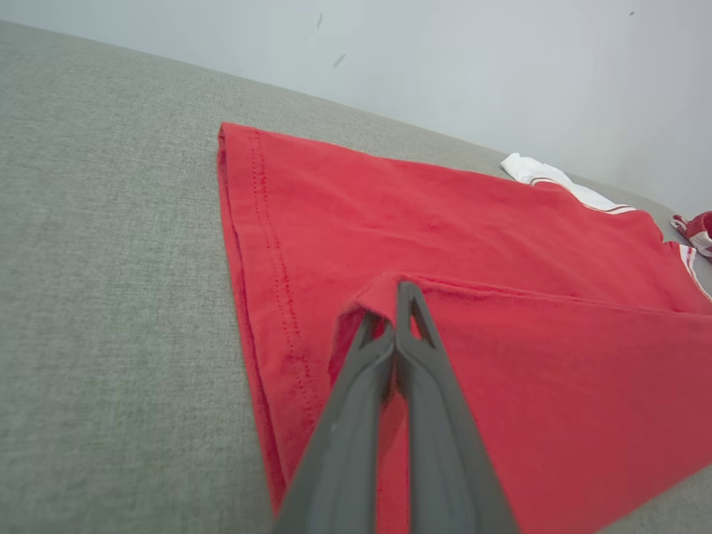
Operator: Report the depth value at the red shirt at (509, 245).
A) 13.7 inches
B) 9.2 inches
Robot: B)
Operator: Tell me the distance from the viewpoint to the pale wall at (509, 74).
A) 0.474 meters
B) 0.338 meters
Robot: A)
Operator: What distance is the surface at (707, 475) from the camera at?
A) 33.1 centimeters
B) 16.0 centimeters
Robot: B)
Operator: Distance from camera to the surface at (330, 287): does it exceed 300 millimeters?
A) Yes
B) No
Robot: B)
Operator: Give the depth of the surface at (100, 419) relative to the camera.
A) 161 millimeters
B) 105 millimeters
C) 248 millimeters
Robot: B)
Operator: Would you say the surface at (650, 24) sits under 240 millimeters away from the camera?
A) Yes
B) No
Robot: B)
